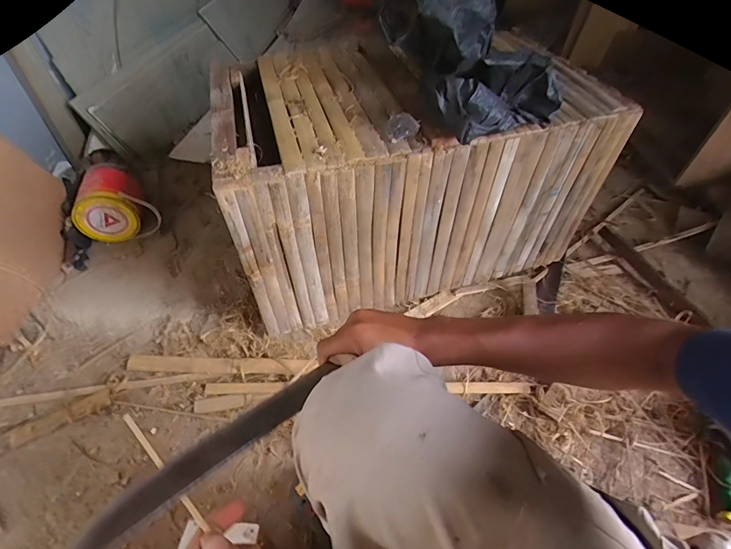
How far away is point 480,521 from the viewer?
23.9cm

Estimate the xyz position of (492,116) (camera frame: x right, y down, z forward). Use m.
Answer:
(0.201, -0.249, 0.609)

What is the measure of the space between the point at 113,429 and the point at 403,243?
0.692 meters

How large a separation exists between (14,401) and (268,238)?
2.142ft

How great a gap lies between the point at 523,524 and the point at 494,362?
171mm

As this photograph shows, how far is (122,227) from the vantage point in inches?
40.81

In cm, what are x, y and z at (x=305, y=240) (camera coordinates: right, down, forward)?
(-10.9, -6.1, 69.7)

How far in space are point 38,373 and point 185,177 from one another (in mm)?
673

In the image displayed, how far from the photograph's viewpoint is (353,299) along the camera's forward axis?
864 mm

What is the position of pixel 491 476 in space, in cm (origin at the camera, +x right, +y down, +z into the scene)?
(8.3, 13.3, 25.5)

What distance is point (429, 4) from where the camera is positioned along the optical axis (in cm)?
63.2

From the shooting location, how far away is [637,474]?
736 mm

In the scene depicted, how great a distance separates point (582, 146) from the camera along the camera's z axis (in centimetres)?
73.0

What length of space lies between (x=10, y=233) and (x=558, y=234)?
1.282m

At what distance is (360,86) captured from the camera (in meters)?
0.798

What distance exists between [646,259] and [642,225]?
159 mm

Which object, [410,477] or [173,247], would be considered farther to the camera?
[173,247]

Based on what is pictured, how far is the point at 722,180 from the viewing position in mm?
1317

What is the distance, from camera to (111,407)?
0.794 metres

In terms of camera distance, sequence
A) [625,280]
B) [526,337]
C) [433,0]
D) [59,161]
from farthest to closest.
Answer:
[59,161] → [625,280] → [433,0] → [526,337]

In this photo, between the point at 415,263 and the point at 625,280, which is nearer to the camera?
the point at 415,263

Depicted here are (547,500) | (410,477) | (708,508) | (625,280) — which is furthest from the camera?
(625,280)

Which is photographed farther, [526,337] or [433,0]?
[433,0]
